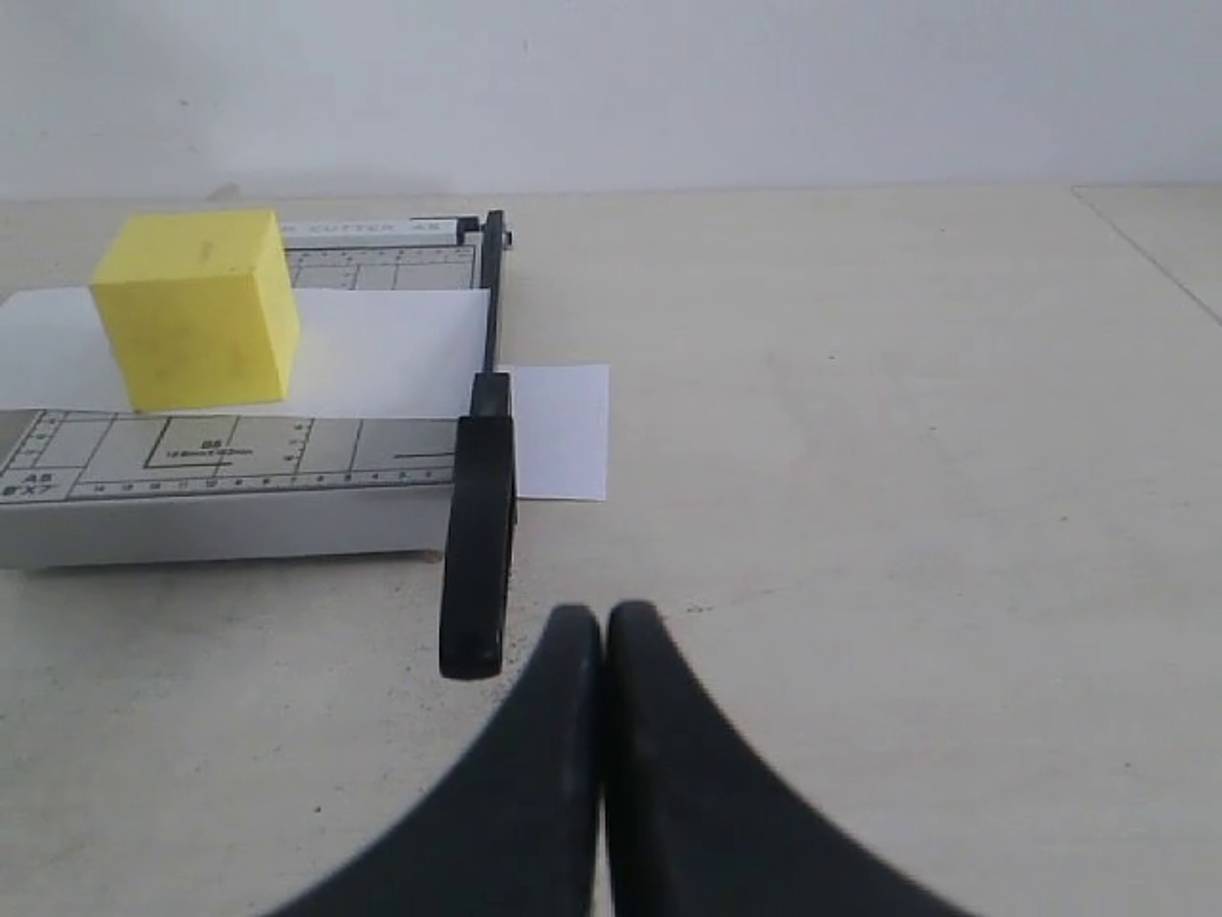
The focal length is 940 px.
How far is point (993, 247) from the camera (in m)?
0.595
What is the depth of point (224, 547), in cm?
36.2
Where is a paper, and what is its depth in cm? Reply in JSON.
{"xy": [384, 354], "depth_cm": 42.7}
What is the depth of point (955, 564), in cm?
37.3
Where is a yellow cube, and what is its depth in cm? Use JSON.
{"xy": [193, 291], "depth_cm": 36.2}
